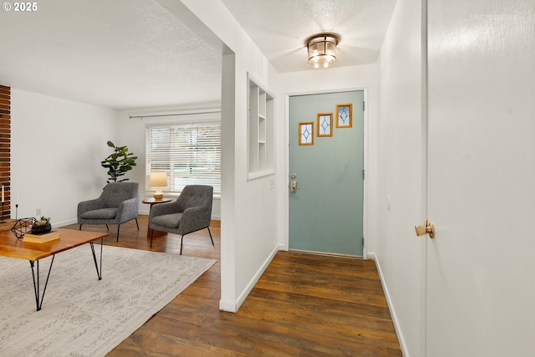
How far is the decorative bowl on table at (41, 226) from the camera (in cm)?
242.6
